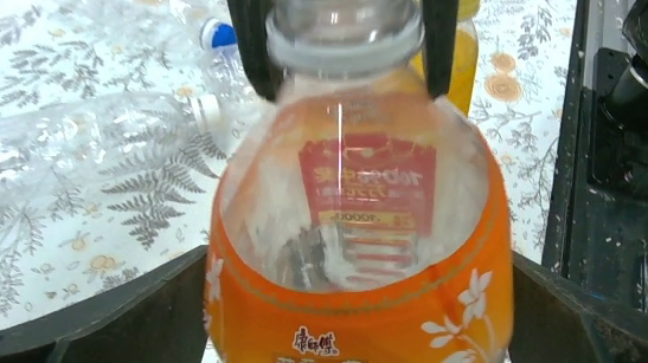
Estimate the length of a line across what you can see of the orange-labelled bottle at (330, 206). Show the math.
True size: about 6.8 cm
Endpoints: (213, 206), (506, 206)
Size in the image = 506 - 213 = 293 px
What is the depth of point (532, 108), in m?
0.47
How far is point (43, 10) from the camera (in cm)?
49.3
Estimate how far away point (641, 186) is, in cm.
42.5
